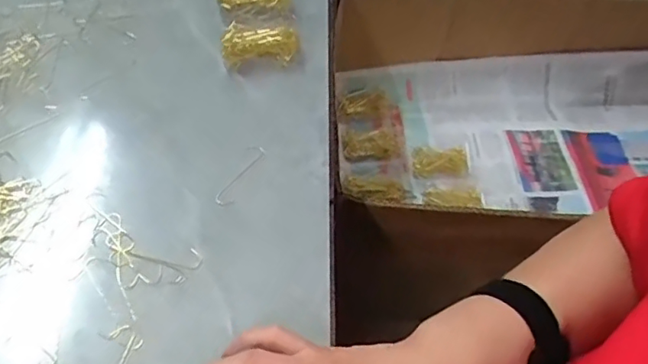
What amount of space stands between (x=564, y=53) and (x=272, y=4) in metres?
0.458

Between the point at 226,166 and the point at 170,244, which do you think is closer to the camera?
the point at 170,244

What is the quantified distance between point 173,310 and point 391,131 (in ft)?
1.624

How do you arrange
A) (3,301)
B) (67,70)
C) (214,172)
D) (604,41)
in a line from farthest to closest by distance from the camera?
(604,41) > (67,70) > (214,172) > (3,301)

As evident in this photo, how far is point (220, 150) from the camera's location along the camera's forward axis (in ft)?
1.494

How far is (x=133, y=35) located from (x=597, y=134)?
643 mm

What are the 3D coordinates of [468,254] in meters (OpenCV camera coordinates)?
(0.147, 0.073, 0.564)

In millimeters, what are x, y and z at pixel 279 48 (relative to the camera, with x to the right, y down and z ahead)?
(-42, -124, 515)

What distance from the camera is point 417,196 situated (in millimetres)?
725

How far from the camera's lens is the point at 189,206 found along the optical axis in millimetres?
425

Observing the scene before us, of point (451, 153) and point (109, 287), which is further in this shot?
point (451, 153)

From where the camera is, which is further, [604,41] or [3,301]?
[604,41]

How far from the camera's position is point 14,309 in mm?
362

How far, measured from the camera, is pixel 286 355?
0.325m

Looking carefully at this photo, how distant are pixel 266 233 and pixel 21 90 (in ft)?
0.850

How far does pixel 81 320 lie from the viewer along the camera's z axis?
360 mm

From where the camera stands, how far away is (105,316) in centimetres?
36.2

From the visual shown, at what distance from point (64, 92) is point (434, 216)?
0.353 m

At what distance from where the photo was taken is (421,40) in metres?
0.932

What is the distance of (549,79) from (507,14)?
17.3 cm

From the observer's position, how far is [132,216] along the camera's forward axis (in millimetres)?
409

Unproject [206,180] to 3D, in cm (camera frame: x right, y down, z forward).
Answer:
(-9.3, -0.1, 43.9)

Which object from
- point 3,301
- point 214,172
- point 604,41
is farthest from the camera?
point 604,41
